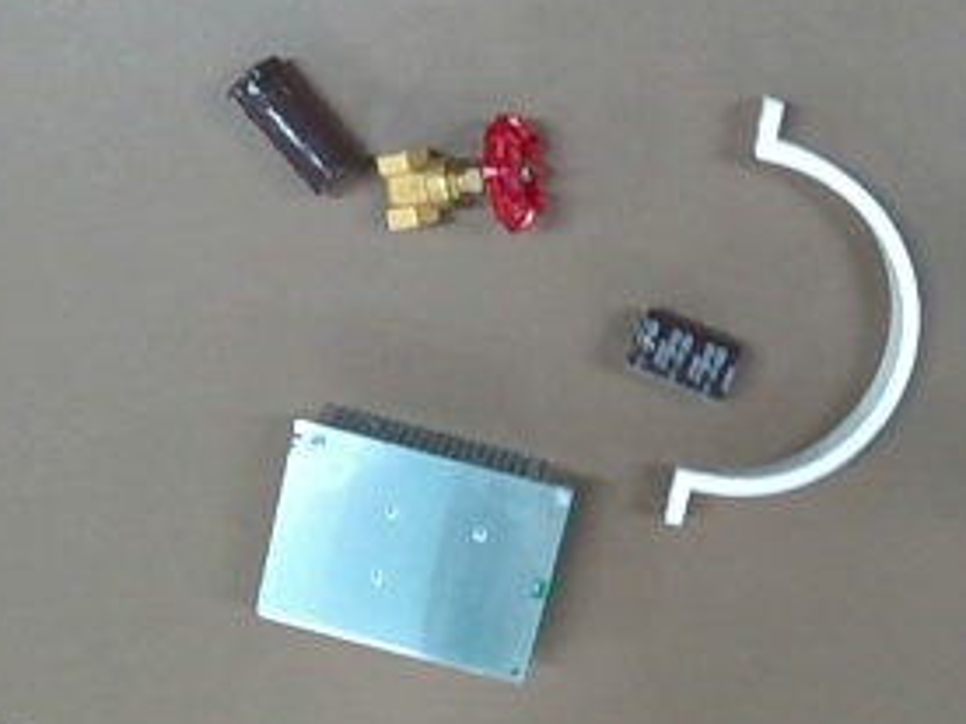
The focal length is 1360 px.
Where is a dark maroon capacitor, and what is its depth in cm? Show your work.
Location: (274, 89)
Opposite edges: (253, 70), (344, 177)
Apparent span = sqrt((344 - 253)**2 + (177 - 70)**2) = 140 px
Physical span ~ 6.2 cm
Depth = focal length * physical span / apparent span = 1360 * 6.2 / 140 = 60.2 cm
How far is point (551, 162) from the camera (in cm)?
62.4
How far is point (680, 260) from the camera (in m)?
0.628
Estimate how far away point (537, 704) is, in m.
0.673
